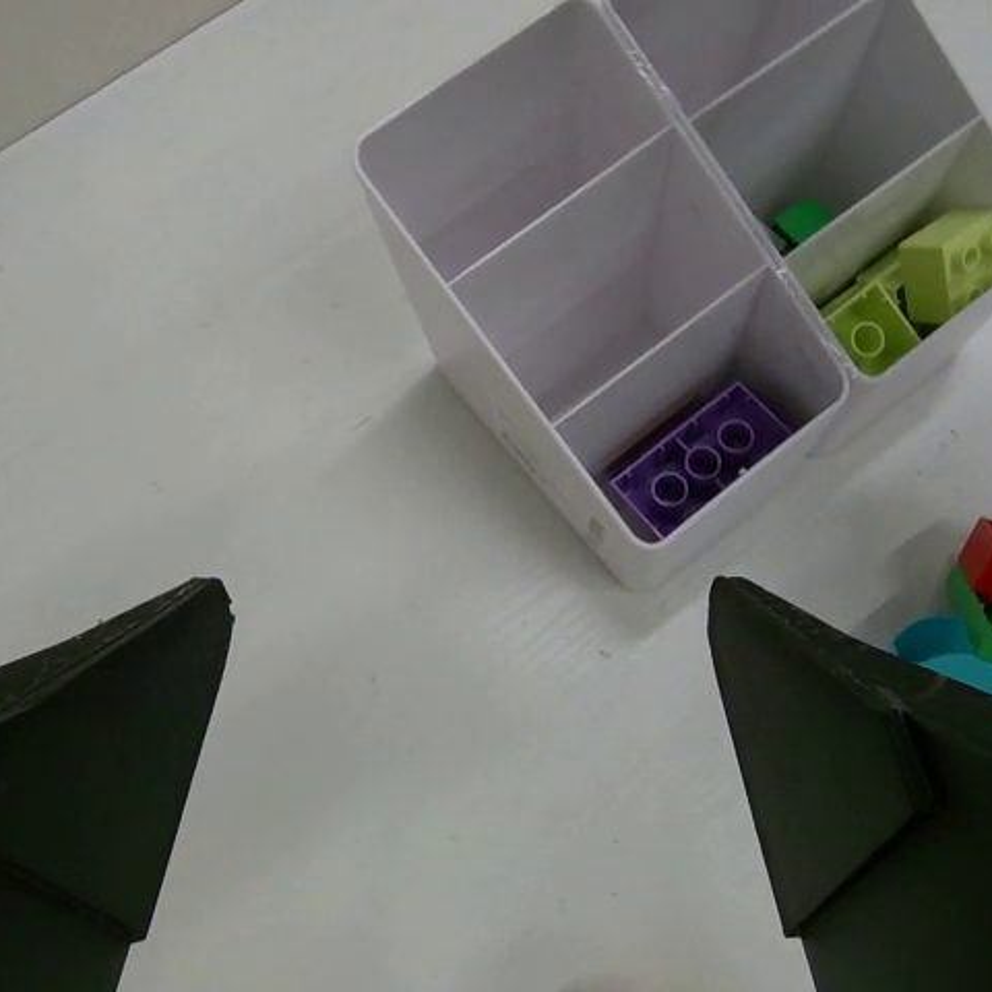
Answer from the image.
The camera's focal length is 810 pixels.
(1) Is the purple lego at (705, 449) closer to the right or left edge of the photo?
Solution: Right.
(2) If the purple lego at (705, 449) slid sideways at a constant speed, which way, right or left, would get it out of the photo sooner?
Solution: Right.
